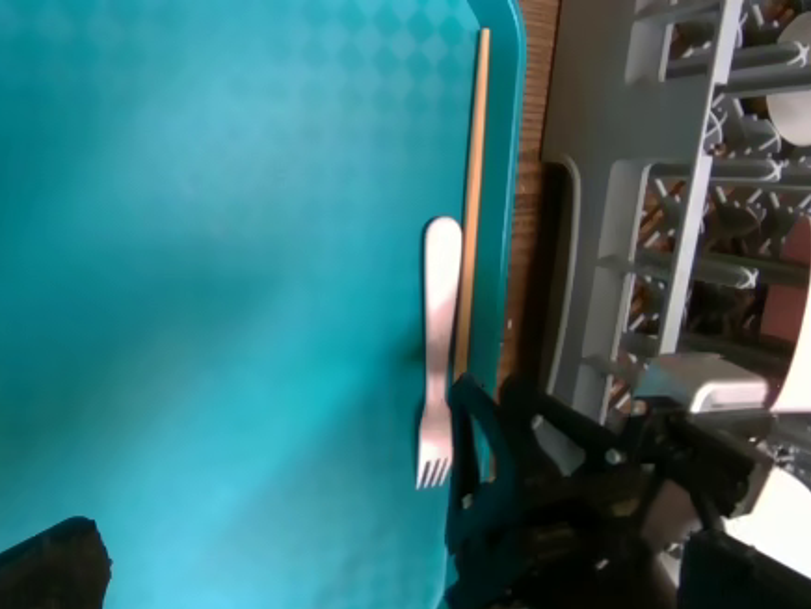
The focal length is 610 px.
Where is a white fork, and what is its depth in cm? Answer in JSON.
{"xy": [443, 233], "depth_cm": 32.2}
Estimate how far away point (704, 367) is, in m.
0.211
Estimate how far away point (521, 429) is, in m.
0.270
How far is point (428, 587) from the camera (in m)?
0.390
